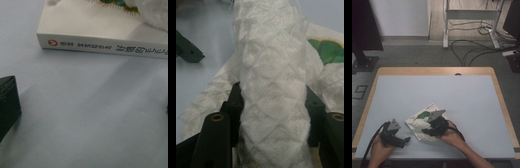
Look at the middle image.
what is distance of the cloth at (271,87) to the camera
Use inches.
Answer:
Approx. 3 inches
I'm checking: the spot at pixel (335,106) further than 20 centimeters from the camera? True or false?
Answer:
False
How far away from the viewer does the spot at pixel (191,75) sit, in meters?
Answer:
Approx. 0.15 meters
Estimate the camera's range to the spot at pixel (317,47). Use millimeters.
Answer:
Approx. 138 millimeters
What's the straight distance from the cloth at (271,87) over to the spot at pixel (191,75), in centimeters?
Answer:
Approx. 11 centimeters
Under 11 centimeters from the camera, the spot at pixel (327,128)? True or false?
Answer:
True
